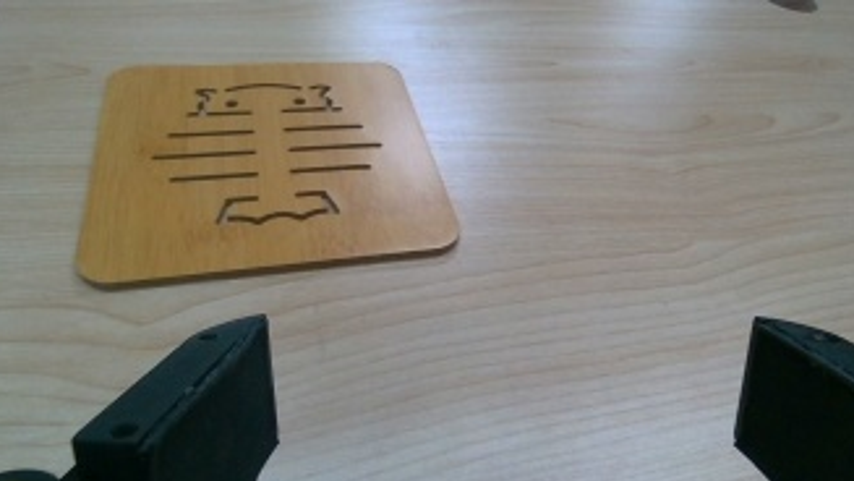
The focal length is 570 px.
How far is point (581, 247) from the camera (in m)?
0.24
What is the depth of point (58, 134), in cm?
24.1
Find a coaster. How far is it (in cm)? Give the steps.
Location: (267, 171)
Edges: (93, 179), (426, 151)
Span in pixels = sqrt((426 - 93)^2 + (179 - 151)^2) = 334 px
Physical span ≈ 13.7 cm
Depth = focal length * physical span / span in pixels = 570 * 13.7 / 334 = 23.4 cm
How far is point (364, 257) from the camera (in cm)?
21.5
